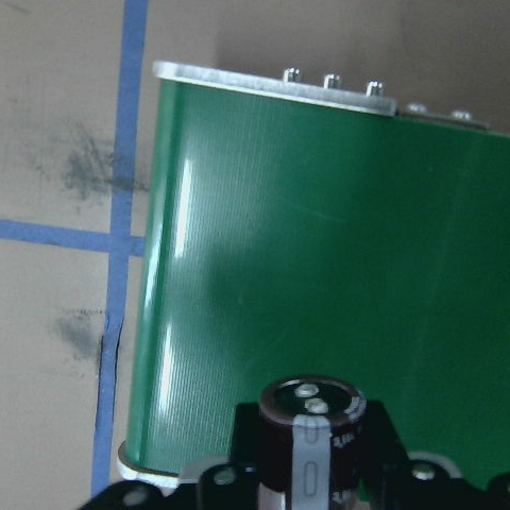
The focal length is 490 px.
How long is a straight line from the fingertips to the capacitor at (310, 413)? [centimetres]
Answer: 3.7 centimetres
